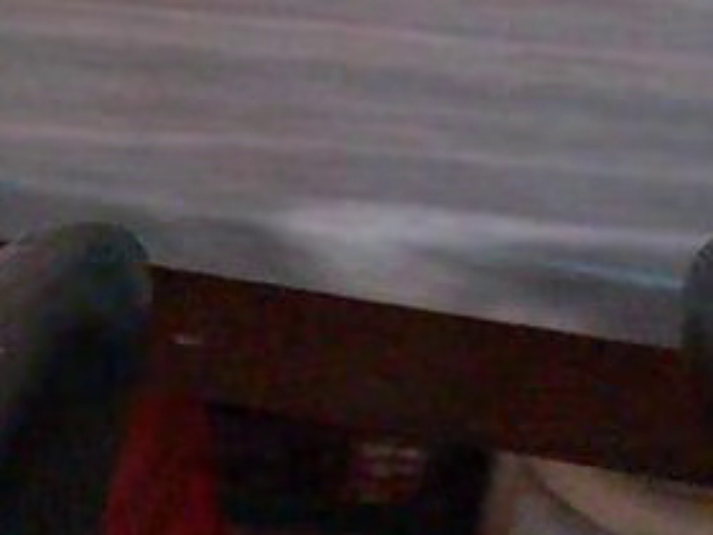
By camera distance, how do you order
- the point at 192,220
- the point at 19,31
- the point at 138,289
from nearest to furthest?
1. the point at 138,289
2. the point at 192,220
3. the point at 19,31

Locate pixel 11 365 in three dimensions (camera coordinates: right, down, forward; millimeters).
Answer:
(-24, 7, 71)

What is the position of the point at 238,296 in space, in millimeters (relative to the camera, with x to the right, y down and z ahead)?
(-21, 5, 181)

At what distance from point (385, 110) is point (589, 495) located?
0.50m

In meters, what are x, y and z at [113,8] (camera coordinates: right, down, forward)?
(-0.055, -0.058, 0.231)

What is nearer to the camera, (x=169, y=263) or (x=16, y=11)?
(x=169, y=263)

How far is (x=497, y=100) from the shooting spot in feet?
0.70

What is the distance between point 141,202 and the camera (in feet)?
0.58

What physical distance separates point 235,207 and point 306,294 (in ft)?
0.06

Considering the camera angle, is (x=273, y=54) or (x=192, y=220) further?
(x=273, y=54)

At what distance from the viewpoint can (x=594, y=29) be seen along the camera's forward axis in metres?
0.25

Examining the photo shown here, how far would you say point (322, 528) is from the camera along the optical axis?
0.91 m

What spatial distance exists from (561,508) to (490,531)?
200 mm

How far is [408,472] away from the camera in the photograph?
87.4 centimetres

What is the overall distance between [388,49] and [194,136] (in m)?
0.06

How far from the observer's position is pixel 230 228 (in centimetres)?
17.6

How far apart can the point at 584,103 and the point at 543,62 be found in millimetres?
18

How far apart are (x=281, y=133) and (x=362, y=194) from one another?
24 millimetres

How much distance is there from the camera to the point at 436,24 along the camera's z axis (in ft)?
0.79

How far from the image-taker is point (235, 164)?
18.8cm

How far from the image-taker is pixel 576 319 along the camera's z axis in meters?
0.17

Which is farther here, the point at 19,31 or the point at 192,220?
the point at 19,31

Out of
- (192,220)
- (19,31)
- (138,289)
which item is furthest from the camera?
(19,31)
